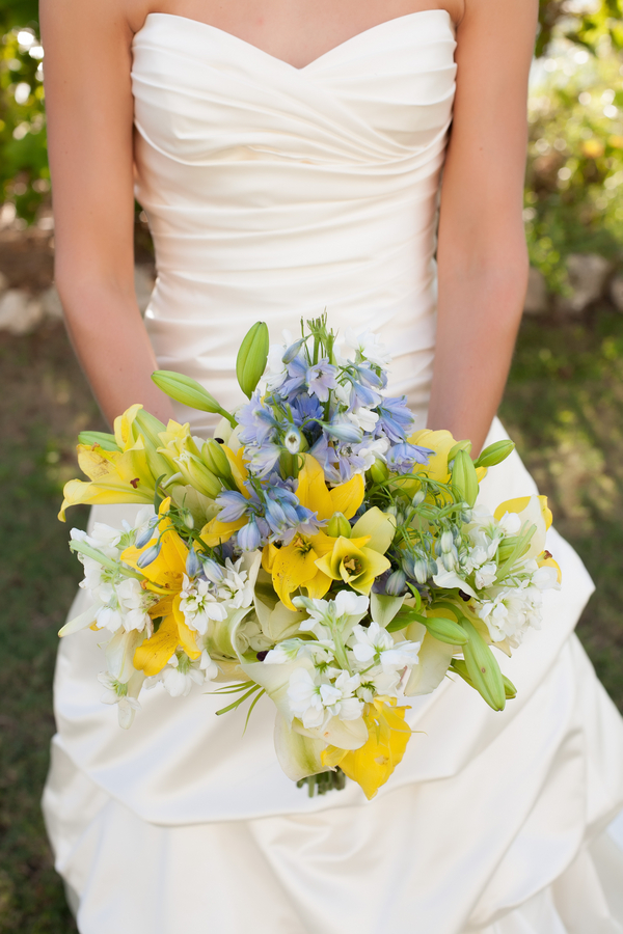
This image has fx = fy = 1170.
The breadth of the green flower bud at x=483, y=668 is about 0.9 inches.
At its longest, the yellow lily at x=169, y=593 measures roughly 4.8 inches.
The physical width of the yellow petal at x=375, y=747 comes out to 2.1 inches.
